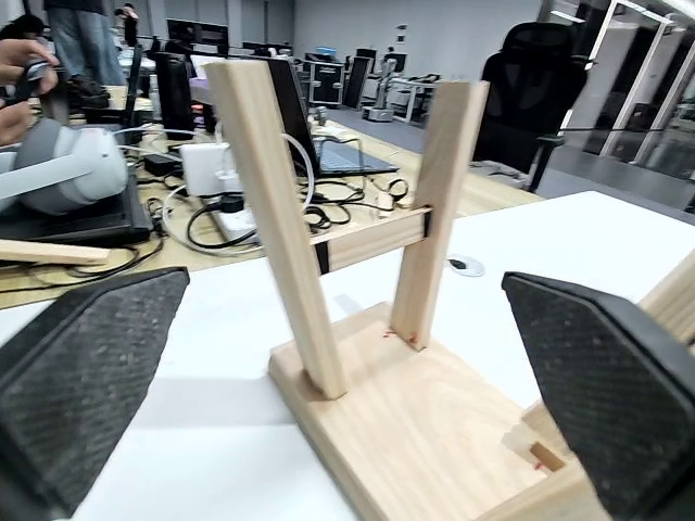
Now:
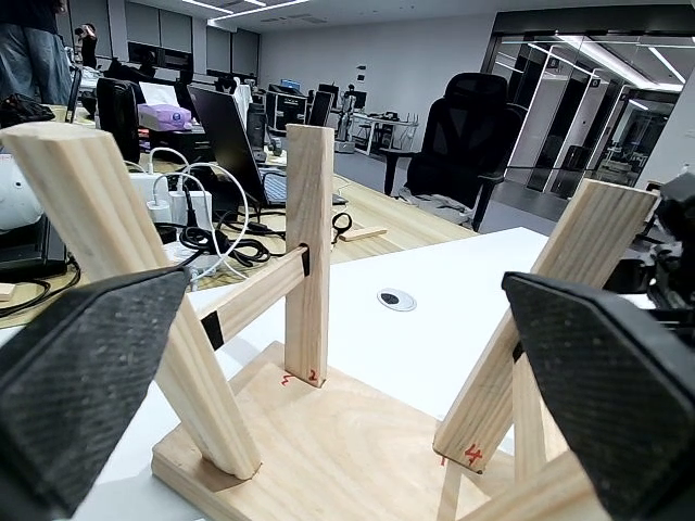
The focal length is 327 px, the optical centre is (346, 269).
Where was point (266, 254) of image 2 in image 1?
[328, 222]
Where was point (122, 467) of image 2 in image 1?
[234, 410]
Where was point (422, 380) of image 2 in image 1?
[503, 344]
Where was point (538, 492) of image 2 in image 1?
hidden
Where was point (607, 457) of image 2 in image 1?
on the gripper
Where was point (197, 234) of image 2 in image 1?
hidden
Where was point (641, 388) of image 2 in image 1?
on the gripper
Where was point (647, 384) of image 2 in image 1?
on the gripper
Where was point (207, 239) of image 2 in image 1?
hidden
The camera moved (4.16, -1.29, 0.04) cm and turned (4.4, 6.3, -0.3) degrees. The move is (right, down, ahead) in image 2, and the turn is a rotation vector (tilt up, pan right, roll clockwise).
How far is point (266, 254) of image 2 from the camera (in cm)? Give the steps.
Match in image 1: (328, 222)
Lens distortion: small
Corrected for the turn = (328, 222) rotated by (-4.4, -6.3, 0.3) degrees = (292, 247)
Parallax in x = 292 − 266 = 26 px
Pixels from centre = 292 − 346 = -54 px
Depth = (focal length × move right − pixels from centre × move ahead) / parallax = (327 × 4.16 − (-54) × 0.04) / 26 = (1360.32 − (-2.16)) / 26 = 1362.48 / 26 = 52.4 cm
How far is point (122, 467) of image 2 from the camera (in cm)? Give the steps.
Match in image 1: (234, 410)
Lens distortion: small
Corrected for the turn = (234, 410) rotated by (-4.4, -6.3, 0.3) degrees = (186, 448)
Parallax in x = 186 − 122 = 64 px
Pixels from centre = 186 − 346 = -160 px
Depth = (focal length × move right − pixels from centre × move ahead) / parallax = (327 × 4.16 − (-160) × 0.04) / 64 = (1360.32 − (-6.4)) / 64 = 1366.72 / 64 = 21.4 cm
